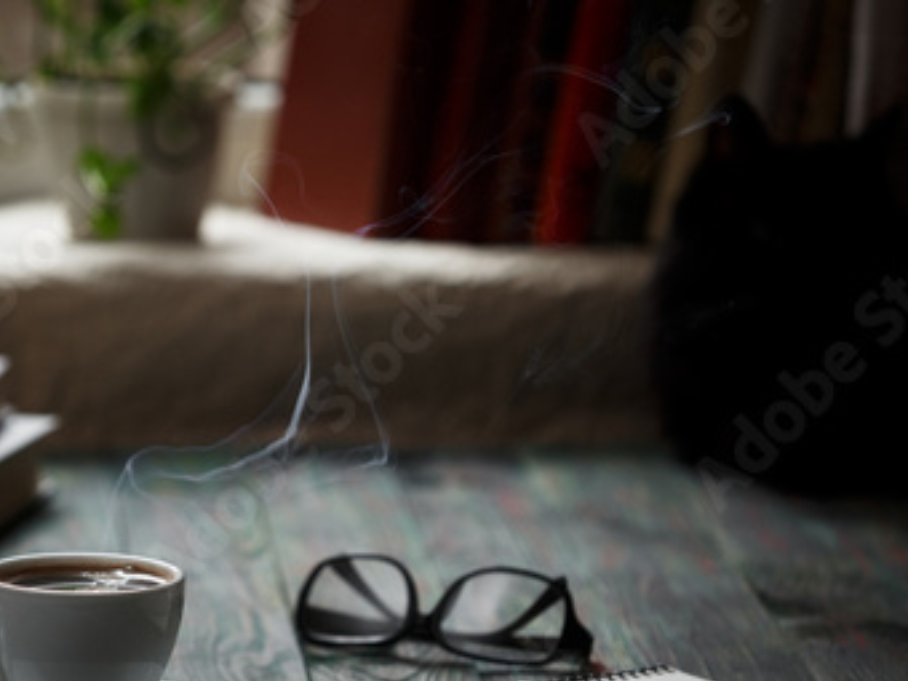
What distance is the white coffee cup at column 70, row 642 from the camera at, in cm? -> It's about 107.9 centimeters away.
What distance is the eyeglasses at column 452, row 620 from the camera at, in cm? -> It's about 139.3 centimeters away.
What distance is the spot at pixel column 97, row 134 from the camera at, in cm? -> It's about 191.9 centimeters away.
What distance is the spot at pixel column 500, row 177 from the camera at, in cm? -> It's about 178.4 centimeters away.
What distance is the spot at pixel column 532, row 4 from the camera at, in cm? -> It's about 176.1 centimeters away.
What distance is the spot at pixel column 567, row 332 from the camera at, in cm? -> It's about 189.6 centimeters away.
